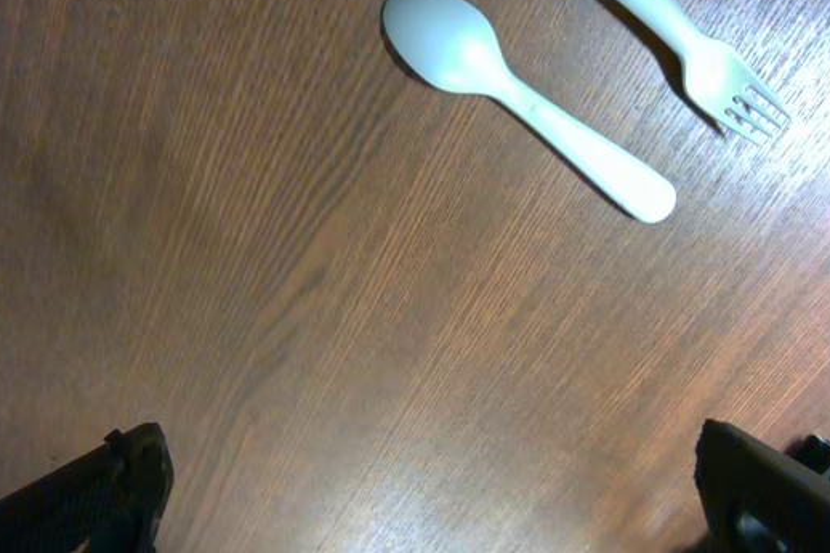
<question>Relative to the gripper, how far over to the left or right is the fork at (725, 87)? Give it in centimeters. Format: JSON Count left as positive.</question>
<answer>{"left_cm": -13.3}</answer>
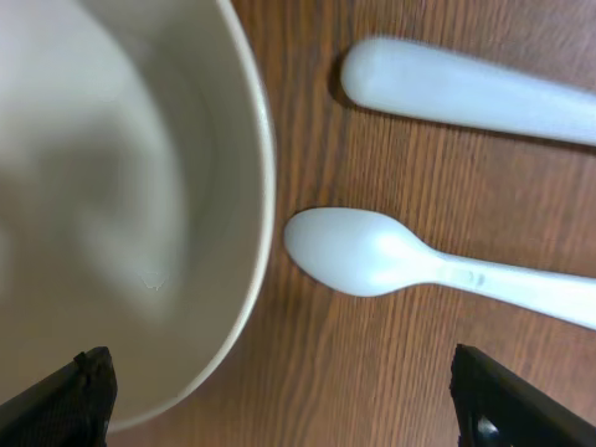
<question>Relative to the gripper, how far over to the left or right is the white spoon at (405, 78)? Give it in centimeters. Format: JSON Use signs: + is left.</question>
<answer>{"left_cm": -4.2}</answer>
